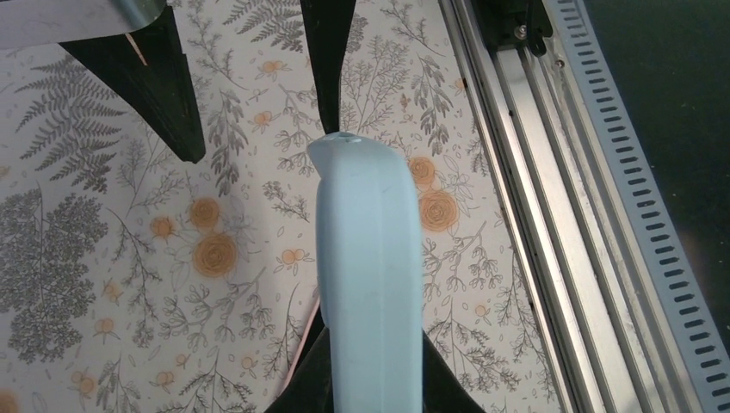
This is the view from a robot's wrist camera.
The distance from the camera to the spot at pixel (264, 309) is 31.9 cm.
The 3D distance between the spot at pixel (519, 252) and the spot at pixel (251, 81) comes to 30.5 cm.
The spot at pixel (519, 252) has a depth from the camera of 33.7 cm.
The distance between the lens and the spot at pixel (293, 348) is 31.2 cm.
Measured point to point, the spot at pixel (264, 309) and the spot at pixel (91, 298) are 14.9 cm apart.
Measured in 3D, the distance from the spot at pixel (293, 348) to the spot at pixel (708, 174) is 41.9 cm.
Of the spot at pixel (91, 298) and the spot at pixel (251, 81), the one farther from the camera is the spot at pixel (251, 81).
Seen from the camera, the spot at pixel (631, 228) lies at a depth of 34.0 cm.
